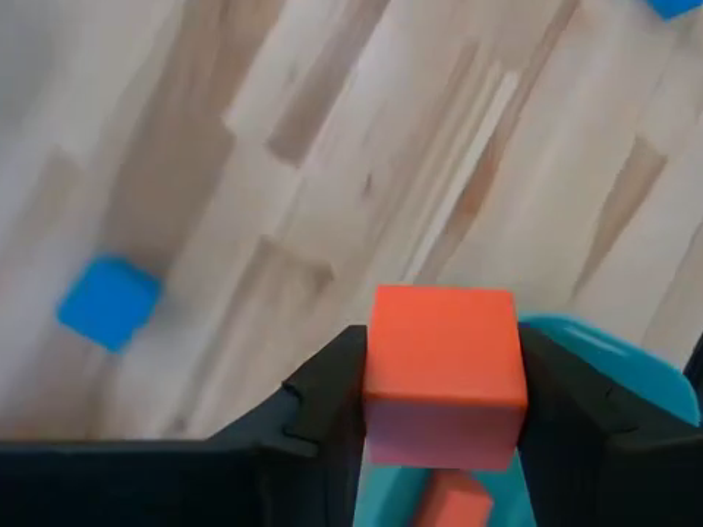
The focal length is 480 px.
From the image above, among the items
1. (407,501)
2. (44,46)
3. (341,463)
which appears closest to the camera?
(341,463)

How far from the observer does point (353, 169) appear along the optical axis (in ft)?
0.858

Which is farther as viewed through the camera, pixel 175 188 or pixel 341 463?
pixel 175 188

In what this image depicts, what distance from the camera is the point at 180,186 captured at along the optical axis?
0.243 m

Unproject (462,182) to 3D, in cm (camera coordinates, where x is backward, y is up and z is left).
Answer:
(-27.6, 4.8, -6.6)

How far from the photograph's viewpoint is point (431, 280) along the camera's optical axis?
11.02 inches

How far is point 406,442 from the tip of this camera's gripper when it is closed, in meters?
0.022

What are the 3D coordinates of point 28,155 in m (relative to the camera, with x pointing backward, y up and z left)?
(-0.228, 0.049, 0.146)

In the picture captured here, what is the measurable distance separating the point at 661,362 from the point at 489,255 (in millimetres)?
109

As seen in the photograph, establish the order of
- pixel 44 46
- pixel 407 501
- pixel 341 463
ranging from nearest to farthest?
pixel 341 463
pixel 44 46
pixel 407 501

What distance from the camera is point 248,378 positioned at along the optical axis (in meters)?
0.263

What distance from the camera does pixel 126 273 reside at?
22.4 cm

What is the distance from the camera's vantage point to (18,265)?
0.232 metres

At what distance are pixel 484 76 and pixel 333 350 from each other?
235mm

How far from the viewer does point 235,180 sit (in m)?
0.249

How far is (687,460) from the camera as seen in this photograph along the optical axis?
0.044 meters

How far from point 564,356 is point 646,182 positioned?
11.26 inches

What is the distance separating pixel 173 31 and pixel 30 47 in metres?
0.060

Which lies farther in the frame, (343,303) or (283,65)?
(343,303)

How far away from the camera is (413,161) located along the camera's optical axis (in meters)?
0.268

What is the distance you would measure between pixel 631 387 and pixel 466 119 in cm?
18.7

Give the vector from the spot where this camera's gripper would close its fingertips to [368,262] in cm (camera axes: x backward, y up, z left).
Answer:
(-16.2, 2.0, 1.0)

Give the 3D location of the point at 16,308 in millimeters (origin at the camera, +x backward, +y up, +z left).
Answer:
(-234, -21, 156)

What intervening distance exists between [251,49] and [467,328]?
20.2 centimetres

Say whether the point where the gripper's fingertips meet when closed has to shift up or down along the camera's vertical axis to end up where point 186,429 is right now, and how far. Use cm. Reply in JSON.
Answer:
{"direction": "down", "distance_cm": 6.8}

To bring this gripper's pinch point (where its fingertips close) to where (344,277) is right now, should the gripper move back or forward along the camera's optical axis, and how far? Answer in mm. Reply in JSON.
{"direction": "forward", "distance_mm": 160}

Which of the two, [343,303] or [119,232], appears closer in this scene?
[119,232]
